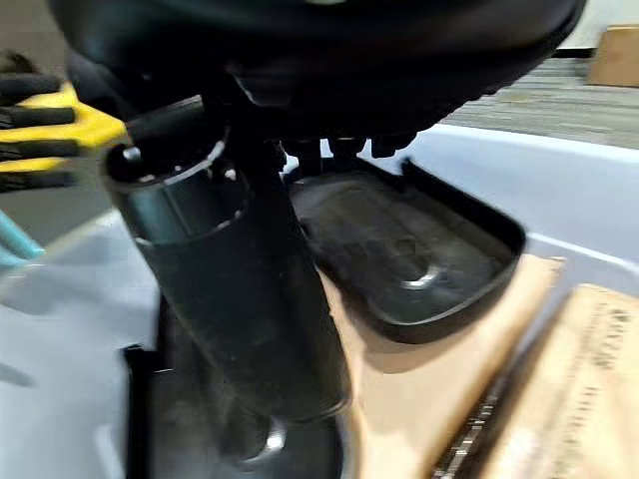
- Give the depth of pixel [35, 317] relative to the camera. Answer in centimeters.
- 24.8cm.
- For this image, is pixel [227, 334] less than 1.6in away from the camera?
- no
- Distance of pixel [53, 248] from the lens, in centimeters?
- Depth: 26.3cm.
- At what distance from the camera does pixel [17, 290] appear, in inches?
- It's 9.6in away.
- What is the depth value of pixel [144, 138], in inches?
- Roughly 2.4in.
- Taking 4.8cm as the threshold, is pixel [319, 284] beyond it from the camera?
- yes
